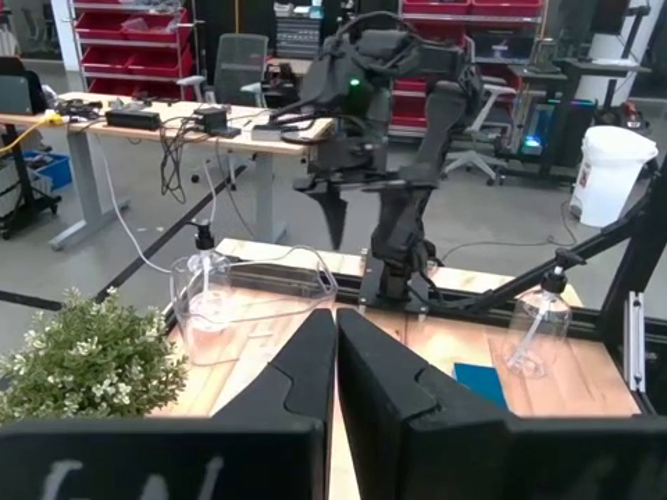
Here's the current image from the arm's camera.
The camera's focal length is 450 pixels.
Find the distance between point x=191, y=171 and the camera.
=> Looks like 363cm.
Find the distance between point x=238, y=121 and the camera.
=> Looks like 224cm.
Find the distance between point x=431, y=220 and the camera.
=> Looks like 322cm.
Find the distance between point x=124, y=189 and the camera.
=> Looks like 338cm.
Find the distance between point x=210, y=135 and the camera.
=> Looks like 204cm.
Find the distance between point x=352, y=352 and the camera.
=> Looks like 9cm.
